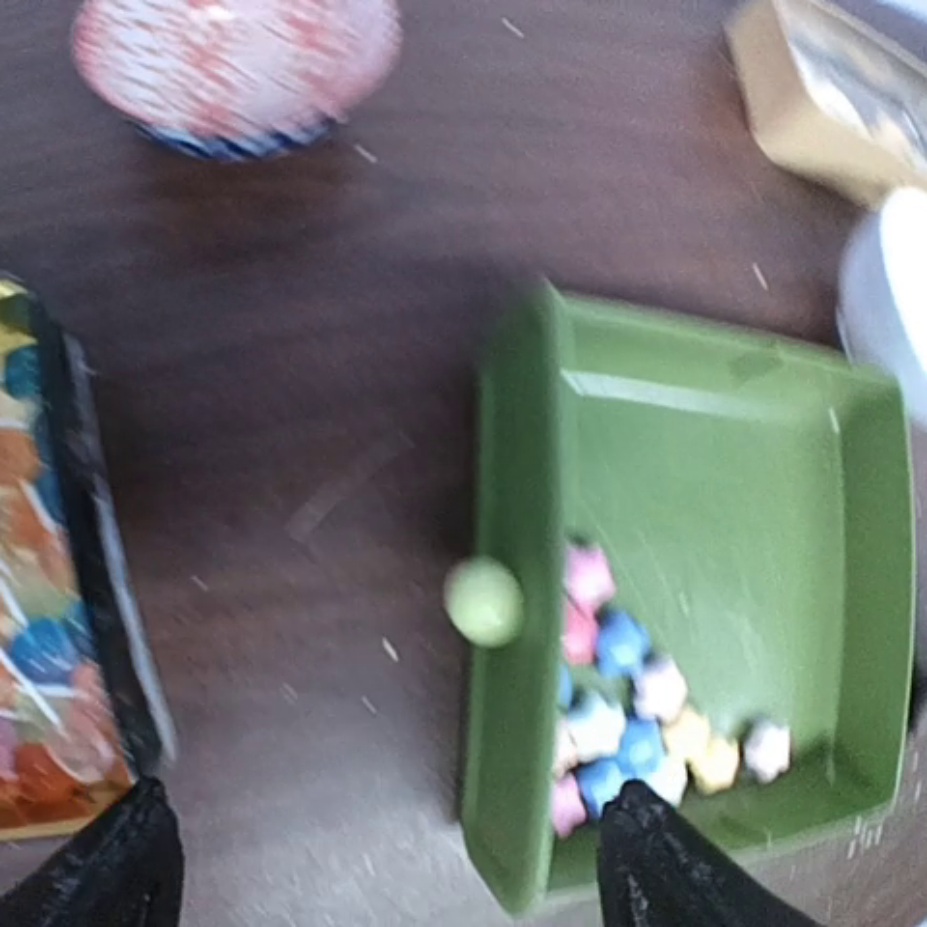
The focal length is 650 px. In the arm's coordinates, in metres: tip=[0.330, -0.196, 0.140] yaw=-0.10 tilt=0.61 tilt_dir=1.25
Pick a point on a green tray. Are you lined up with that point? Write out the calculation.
Green tray: at (734, 462)
Going straight down, the gripper lands at: (334, 696)
Error right in the image: about 0.171 m
Error up in the image: about 0.090 m
Image right, in the arm's axes = (cos(yaw), sin(yaw)) = (cos(-0.10), sin(-0.10)) = (0.995, -0.100)
Image up, in the arm's axes = (-sin(yaw), cos(yaw)) = (0.100, 0.995)
Move = error right * image right + error up * image up = 0.171 * (0.995, -0.100) + 0.090 * (0.100, 0.995) = (0.179, 0.072) m
Target = tip + move = (0.330, -0.196) + (0.179, 0.072) = (0.509, -0.124) m
Length of the move = sqrt(0.179^2 + 0.072^2) = 0.193 m
Lined up (within 0.02 m)? 0.193 >= 0.02, so no
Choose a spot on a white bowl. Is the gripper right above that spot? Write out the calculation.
White bowl: at (914, 265)
Going straight down, the gripper lands at: (334, 696)
Error right in the image: about 0.262 m
Error up in the image: about 0.177 m
Image right, in the arm's axes = (cos(yaw), sin(yaw)) = (cos(-0.10), sin(-0.10)) = (0.995, -0.100)
Image up, in the arm's axes = (-sin(yaw), cos(yaw)) = (0.100, 0.995)
Move = error right * image right + error up * image up = 0.262 * (0.995, -0.100) + 0.177 * (0.100, 0.995) = (0.278, 0.150) m
Target = tip + move = (0.330, -0.196) + (0.278, 0.150) = (0.608, -0.046) m
Length of the move = sqrt(0.278^2 + 0.150^2) = 0.316 m
Lined up (within 0.02 m)? 0.316 >= 0.02, so no
